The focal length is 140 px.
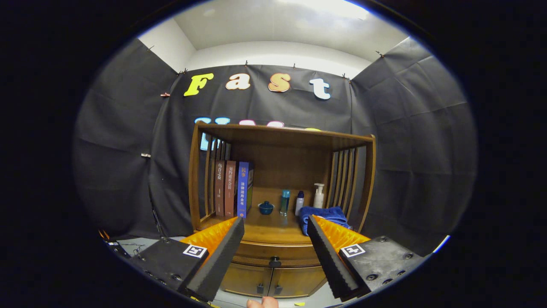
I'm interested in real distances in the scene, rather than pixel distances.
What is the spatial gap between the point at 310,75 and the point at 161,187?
6.299 feet

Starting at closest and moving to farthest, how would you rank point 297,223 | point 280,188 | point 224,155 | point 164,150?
point 297,223
point 224,155
point 280,188
point 164,150

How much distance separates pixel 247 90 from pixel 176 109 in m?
0.726

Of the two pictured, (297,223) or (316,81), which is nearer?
(297,223)

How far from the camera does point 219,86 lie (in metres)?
1.073

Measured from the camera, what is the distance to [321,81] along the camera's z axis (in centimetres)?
112.0

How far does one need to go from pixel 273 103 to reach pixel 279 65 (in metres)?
0.588

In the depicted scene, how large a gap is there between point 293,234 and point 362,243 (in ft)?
1.384

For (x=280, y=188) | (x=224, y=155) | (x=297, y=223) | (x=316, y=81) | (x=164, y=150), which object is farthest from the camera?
(x=316, y=81)

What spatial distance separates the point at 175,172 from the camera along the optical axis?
39.17 inches

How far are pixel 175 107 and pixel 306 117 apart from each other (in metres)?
1.253

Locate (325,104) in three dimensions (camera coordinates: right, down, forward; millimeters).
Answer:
(424, -554, 1090)

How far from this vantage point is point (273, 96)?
1.086 m

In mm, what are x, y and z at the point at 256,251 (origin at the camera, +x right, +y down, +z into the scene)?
(-63, 324, 340)

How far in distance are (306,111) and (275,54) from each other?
3.228 ft

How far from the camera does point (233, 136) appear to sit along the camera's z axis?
1.590ft

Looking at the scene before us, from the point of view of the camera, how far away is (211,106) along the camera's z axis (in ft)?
3.449

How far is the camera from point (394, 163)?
665 mm

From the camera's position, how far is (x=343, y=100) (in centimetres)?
109.9

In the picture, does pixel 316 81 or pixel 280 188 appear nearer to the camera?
pixel 280 188

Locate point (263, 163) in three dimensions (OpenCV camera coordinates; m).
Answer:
(-0.069, 0.018, 0.707)

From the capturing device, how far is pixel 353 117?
3.530ft
